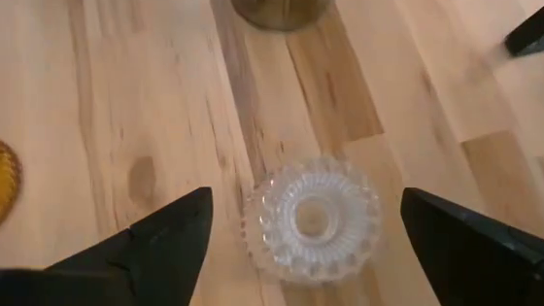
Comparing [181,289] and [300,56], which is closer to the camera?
[181,289]

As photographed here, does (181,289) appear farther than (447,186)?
No

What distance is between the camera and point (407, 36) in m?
0.215

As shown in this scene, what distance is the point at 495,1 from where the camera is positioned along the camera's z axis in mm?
221

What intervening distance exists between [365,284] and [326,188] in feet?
0.184

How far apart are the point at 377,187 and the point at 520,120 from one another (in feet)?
0.349

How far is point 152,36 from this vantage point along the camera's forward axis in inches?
8.56

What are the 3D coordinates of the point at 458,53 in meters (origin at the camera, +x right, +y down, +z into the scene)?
(0.129, -0.069, 0.210)

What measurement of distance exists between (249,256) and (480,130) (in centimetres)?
16.4

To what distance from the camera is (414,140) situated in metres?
0.194

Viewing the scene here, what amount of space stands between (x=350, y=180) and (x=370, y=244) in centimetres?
3.8

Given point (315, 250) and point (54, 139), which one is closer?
point (315, 250)

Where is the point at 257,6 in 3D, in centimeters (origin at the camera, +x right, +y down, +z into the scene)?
(-0.9, -9.4, 20.0)

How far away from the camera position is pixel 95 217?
0.608 ft

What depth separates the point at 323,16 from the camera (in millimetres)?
220

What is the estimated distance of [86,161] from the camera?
7.67 inches

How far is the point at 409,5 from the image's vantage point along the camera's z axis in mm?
221

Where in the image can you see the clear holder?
(312, 219)
